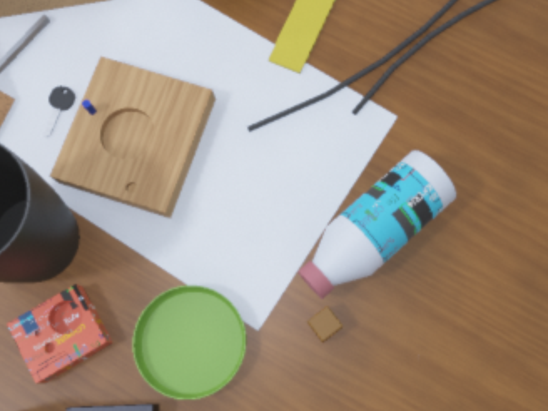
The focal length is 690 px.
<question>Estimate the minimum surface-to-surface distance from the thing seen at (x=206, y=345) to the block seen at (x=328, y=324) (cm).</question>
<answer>5 cm.</answer>
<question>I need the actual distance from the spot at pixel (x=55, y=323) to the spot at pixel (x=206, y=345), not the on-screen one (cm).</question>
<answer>13 cm.</answer>
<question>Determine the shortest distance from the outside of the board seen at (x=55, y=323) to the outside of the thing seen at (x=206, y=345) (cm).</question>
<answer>2 cm.</answer>
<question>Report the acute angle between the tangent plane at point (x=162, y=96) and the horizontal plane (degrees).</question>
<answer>0°.</answer>
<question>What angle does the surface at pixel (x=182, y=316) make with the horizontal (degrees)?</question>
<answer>0°.</answer>
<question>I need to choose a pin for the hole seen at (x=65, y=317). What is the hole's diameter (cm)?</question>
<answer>3 cm.</answer>
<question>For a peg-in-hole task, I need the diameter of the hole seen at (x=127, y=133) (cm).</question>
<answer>5 cm.</answer>
